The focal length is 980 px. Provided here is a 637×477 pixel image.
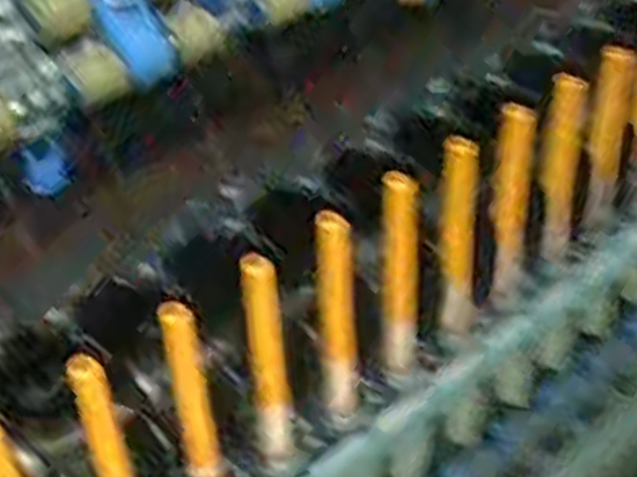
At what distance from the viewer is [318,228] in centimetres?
70.8

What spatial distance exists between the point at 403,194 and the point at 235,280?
150mm

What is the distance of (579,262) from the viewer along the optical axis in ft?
3.139

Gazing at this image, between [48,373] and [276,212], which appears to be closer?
[48,373]

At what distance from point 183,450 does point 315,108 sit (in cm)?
26.0

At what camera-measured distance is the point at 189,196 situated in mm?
642

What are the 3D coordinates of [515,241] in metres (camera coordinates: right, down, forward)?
(0.177, 0.003, 0.880)

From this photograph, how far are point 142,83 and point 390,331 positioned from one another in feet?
1.070

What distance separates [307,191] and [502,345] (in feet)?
1.028

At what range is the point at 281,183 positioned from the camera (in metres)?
0.675

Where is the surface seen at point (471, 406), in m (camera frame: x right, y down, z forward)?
(0.144, 0.158, 0.916)

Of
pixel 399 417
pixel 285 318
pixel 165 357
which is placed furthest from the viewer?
pixel 399 417

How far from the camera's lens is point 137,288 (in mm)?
627

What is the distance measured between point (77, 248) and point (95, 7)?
0.478 ft

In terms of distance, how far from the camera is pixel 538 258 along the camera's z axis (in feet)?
3.000

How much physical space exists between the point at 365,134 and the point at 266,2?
0.131m

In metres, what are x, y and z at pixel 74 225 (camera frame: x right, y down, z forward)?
(-0.149, -0.008, 0.597)

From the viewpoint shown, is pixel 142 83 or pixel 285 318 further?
pixel 285 318

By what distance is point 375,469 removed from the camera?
0.858 meters

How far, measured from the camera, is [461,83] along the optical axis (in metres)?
0.778

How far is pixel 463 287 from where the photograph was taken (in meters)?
0.852

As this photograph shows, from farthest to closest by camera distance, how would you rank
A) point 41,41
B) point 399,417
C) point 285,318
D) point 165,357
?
1. point 399,417
2. point 285,318
3. point 165,357
4. point 41,41

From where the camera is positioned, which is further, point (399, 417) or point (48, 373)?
point (399, 417)
